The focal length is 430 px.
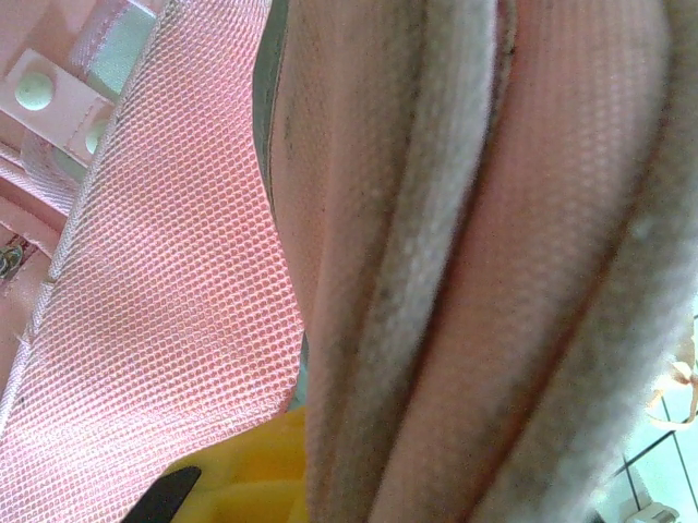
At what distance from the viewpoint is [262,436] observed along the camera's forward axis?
73mm

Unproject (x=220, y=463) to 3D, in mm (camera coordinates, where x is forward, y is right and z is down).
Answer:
(65, -19, 30)

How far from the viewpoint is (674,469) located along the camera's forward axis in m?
0.460

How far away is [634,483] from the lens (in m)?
0.422

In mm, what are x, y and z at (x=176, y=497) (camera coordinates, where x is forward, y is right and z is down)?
(57, -23, 31)

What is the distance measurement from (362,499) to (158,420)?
130mm

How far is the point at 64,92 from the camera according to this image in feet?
0.642

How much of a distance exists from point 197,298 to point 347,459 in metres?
0.120

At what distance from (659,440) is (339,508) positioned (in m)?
0.548

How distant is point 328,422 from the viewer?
5.9 centimetres

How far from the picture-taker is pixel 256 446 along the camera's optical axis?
0.070 m

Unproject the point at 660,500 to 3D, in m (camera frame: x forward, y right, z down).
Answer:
(0.435, 0.318, 0.241)

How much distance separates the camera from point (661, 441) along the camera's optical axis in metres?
0.460

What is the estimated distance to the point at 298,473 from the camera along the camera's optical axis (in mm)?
65

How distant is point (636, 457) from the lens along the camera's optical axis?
43.3 cm
